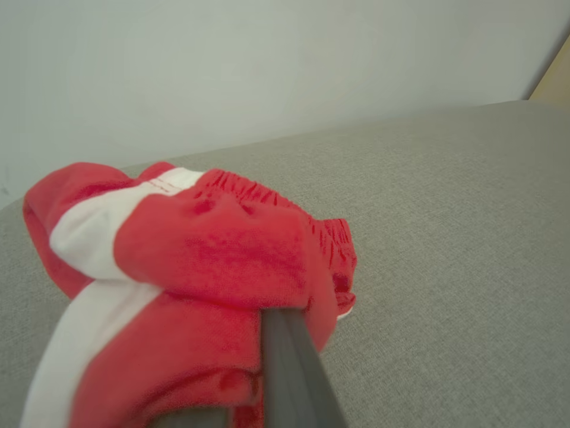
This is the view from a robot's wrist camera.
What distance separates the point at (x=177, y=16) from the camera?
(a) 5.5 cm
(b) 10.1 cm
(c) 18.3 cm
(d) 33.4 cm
d
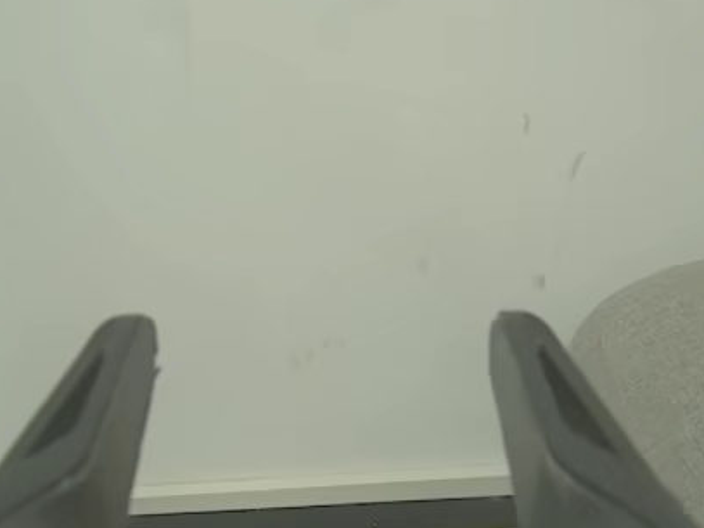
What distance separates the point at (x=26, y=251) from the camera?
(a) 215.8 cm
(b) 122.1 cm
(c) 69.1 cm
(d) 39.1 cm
c
